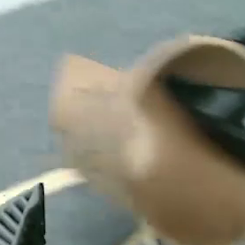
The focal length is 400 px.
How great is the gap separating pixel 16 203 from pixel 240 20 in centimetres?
35.0

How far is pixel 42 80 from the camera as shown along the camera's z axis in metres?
0.37

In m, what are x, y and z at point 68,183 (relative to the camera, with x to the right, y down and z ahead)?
(-0.042, 0.047, 0.307)

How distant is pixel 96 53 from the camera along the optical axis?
0.38 metres

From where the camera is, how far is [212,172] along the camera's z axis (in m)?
0.15

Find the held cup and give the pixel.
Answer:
(164,144)

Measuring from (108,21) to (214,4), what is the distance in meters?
0.11

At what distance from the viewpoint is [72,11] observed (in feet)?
1.37

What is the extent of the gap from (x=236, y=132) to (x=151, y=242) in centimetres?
16.5

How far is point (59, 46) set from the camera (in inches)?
15.33

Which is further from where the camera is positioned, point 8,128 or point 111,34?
point 111,34

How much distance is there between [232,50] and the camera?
150mm

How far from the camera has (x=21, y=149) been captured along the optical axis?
329 mm

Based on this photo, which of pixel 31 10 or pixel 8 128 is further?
pixel 31 10

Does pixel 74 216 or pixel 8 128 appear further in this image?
pixel 8 128

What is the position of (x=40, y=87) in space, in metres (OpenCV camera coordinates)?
(-0.076, -0.032, 0.364)

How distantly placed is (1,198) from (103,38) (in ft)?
0.60

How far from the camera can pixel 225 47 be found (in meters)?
0.15
